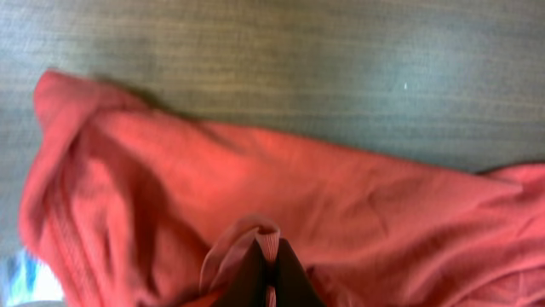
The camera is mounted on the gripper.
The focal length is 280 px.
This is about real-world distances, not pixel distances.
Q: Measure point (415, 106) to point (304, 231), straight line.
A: about 10.3 cm
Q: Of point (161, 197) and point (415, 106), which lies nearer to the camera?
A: point (161, 197)
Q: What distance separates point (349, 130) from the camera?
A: about 16.4 cm
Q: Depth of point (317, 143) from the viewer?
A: about 15.7 cm
